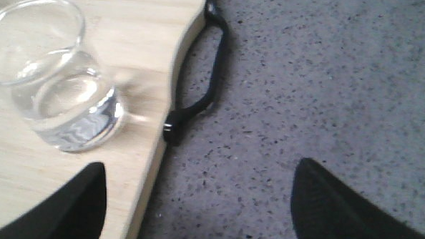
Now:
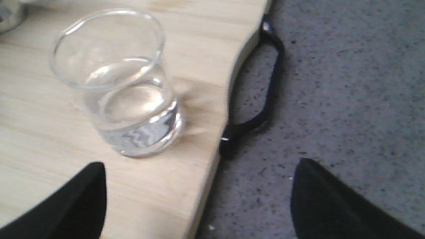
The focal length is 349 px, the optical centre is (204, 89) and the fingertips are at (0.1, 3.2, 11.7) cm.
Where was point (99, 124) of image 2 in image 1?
[34, 120]
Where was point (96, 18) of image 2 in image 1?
[16, 9]
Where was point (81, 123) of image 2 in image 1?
[17, 121]
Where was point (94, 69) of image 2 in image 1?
[23, 63]
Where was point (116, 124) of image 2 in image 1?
[51, 119]
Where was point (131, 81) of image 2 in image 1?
[55, 71]
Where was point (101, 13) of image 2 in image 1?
[21, 4]
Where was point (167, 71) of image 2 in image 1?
[98, 60]
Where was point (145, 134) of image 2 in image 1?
[84, 127]
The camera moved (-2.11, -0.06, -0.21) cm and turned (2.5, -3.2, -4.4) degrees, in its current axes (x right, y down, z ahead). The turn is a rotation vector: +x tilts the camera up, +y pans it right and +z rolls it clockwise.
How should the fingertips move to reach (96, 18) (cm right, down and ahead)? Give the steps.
Match in image 1: (16, 9)
Lens distortion: small
Without the rotation = (16, 9) rotated by (-2.5, 3.2, 4.4) degrees = (48, 14)
Shift in x = 48 - 96 = -48 px
Pixels from centre = 48 - 204 = -156 px
Depth = (focal length × move right - pixels from centre × move ahead) / shift = (349 × (-2.11) - (-156) × (-0.21)) / (-48) = (-736.39 - 32.76) / (-48) = -769.15 / (-48) = 16.0 cm
Right of the camera = (x - centre x) × depth / focal length = (96 - 204) × 16.0 / 349 = -5.0 cm
Down from the camera = (y - centre y) × depth / focal length = (18 - 89) × 16.0 / 349 = -3.3 cm
From the fingertips = (right, down, depth) - fingertips = (-5.0, -3.3, 16.0) - (0.1, 3.2, 11.7) = (-5.1, -6.5, 4.3) cm
Between the fingers? no
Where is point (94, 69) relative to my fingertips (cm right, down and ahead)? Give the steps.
Match in image 1: (23, 63)
Lens distortion: small
Without the rotation = (23, 63) rotated by (-2.5, 3.2, 4.4) degrees = (49, 66)
Shift in x = 49 - 94 = -45 px
Pixels from centre = 49 - 204 = -155 px
Depth = (focal length × move right - pixels from centre × move ahead) / shift = (349 × (-2.11) - (-155) × (-0.21)) / (-45) = (-736.39 - 32.55) / (-45) = -768.94 / (-45) = 17.1 cm
Right of the camera = (x - centre x) × depth / focal length = (94 - 204) × 17.1 / 349 = -5.4 cm
Down from the camera = (y - centre y) × depth / focal length = (69 - 89) × 17.1 / 349 = -1.0 cm
From the fingertips = (right, down, depth) - fingertips = (-5.4, -1.0, 17.1) - (0.1, 3.2, 11.7) = (-5.5, -4.2, 5.4) cm
Between the fingers? no
